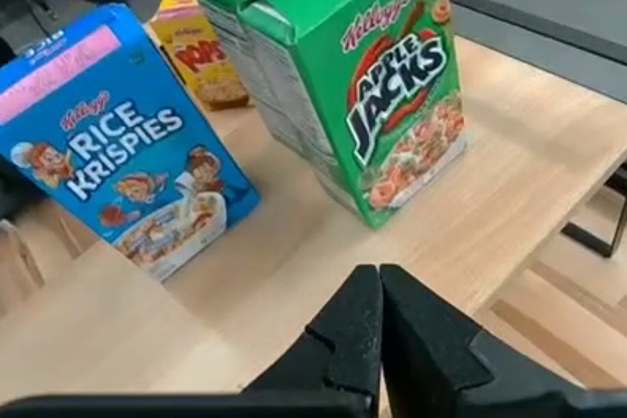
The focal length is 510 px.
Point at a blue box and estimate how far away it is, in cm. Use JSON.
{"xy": [94, 119], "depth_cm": 21.1}
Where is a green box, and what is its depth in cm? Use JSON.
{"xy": [353, 46], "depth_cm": 19.2}
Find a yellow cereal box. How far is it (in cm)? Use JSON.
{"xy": [182, 27], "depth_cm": 50.7}
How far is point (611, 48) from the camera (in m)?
0.251
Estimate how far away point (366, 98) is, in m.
0.210
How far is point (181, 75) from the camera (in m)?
0.558
